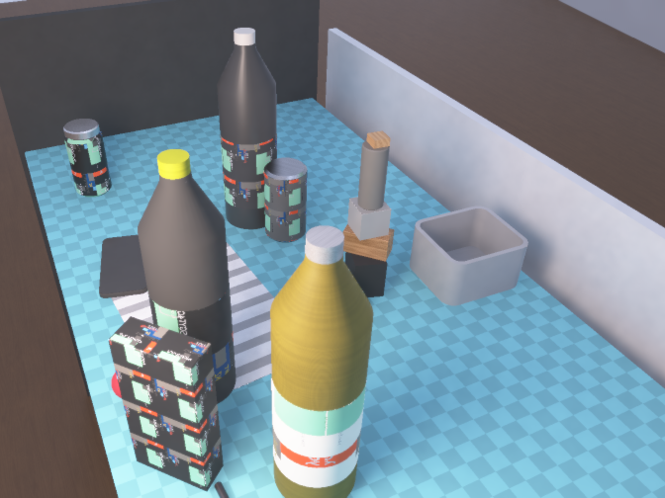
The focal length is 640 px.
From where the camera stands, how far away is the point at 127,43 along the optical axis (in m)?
1.205

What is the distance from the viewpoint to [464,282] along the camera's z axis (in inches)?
34.91

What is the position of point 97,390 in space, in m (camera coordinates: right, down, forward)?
(-0.285, 0.172, 0.753)

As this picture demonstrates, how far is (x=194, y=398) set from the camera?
0.567 meters

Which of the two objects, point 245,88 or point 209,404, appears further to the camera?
point 245,88

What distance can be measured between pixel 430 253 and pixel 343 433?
0.386 m

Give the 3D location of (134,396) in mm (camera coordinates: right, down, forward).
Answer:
(-192, 144, 605)

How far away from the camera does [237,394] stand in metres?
0.760

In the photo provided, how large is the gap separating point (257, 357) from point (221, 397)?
0.273 ft

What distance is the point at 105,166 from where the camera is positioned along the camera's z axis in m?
1.083

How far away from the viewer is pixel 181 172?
1.920ft

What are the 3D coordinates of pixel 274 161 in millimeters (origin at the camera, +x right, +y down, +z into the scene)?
(-89, -135, 976)

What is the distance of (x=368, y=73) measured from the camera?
1.317m

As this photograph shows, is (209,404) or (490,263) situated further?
(490,263)

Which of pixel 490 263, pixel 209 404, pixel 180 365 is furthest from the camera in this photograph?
pixel 490 263

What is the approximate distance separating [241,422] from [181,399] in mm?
168

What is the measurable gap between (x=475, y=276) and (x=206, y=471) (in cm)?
45.2

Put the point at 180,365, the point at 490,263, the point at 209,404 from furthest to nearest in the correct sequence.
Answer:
the point at 490,263
the point at 209,404
the point at 180,365

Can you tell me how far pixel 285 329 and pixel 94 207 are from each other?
2.239 ft

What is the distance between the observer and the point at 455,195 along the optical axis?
1.159m

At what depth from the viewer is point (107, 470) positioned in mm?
1477

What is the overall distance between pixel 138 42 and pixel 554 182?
2.654 feet
